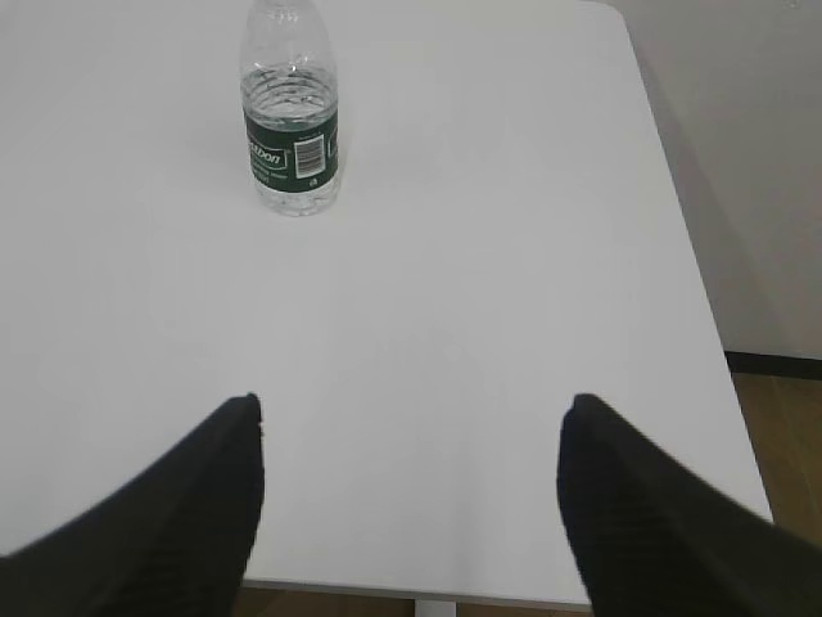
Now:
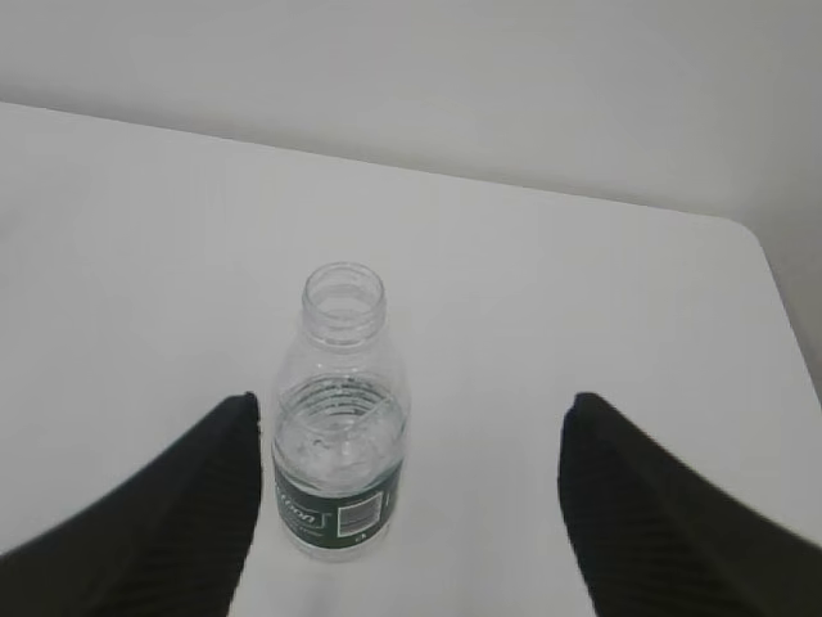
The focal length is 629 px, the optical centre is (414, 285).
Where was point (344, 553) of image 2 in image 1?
[304, 201]
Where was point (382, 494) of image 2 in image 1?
[323, 138]
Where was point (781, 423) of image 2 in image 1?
[622, 130]
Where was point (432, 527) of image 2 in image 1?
[365, 195]
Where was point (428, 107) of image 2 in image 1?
out of view
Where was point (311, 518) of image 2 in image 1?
[277, 159]
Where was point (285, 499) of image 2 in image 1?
[257, 148]
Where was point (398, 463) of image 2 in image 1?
[334, 115]
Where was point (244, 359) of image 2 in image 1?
[211, 102]
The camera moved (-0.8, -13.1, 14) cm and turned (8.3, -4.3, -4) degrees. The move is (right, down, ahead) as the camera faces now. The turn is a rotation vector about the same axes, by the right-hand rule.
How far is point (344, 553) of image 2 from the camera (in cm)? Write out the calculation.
In image 1: (304, 201)
Lens distortion: small
Corrected for the turn = (304, 201) rotated by (-8.3, 4.3, 4) degrees = (356, 287)
Parallax in y = 287 − 553 = -266 px
Pixels from centre = 287 − 285 = 2 px
Depth = (focal length × move down − pixels from centre × move ahead) / parallax = (629 × (-13.1) − 2 × 14) / (-266) = (-8239.9 − 28) / (-266) = -8267.9 / (-266) = 31.1 cm
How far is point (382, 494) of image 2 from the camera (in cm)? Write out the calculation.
In image 1: (323, 138)
Lens distortion: small
Corrected for the turn = (323, 138) rotated by (-8.3, 4.3, 4) degrees = (379, 228)
Parallax in y = 228 − 494 = -266 px
Pixels from centre = 228 − 285 = -57 px
Depth = (focal length × move down − pixels from centre × move ahead) / parallax = (629 × (-13.1) − (-57) × 14) / (-266) = (-8239.9 − (-798)) / (-266) = -7441.9 / (-266) = 28.0 cm
